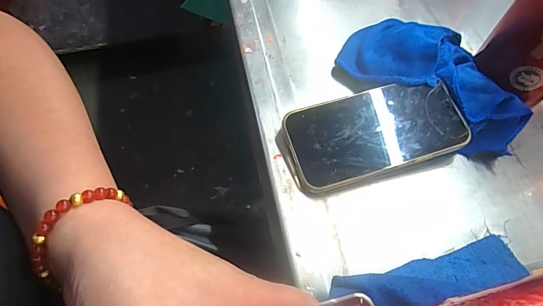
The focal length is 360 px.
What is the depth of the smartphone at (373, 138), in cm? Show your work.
Edge pixels: (285, 160), (459, 111)
Physical size across the line of sight ≈ 16.0 cm
Size in the image = √((459 - 285)² + (160 - 111)²) = 181 px
Depth = focal length × physical size / size in the image = 360 × 16.0 / 181 = 31.8 cm
